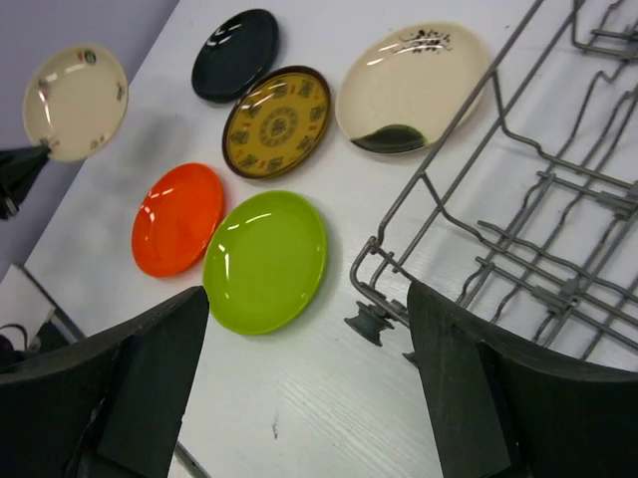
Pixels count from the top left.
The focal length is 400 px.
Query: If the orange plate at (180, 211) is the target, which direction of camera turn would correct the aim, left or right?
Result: left
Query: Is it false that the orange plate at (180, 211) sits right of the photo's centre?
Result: yes
